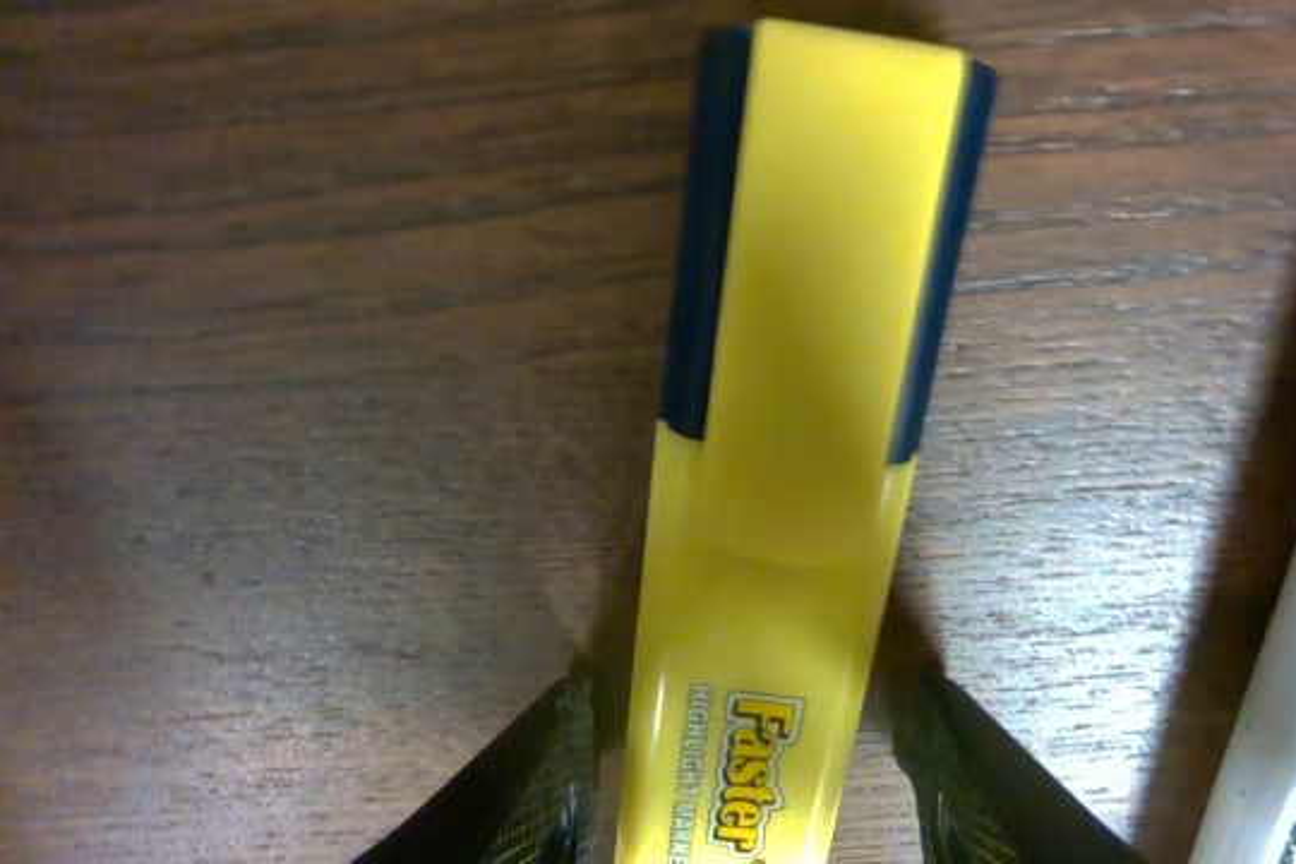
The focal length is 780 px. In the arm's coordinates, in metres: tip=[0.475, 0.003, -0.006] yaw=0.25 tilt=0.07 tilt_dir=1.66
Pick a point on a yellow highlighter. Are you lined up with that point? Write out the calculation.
Yellow highlighter: pixel (843, 116)
Going straight down, the gripper lands at: (757, 715)
Gap right in the image ≈ 0.006 m
Gap up in the image ≈ 0.068 m
Image right, in the arm's axes = (cos(yaw), sin(yaw)) = (cos(0.25), sin(0.25)) = (0.969, 0.247)
Image up, in the arm's axes = (-sin(yaw), cos(yaw)) = (-0.247, 0.969)
Move = gap right * image right + gap up * image up = 0.006 * (0.969, 0.247) + 0.068 * (-0.247, 0.969) = (-0.011, 0.067) m
Target = tip + move = (0.475, 0.003) + (-0.011, 0.067) = (0.464, 0.070) m
Distance to move = sqrt((-0.011)^2 + 0.067^2) = 0.068 m
Lined up (within 0.02 m)? 0.068 >= 0.02, so no
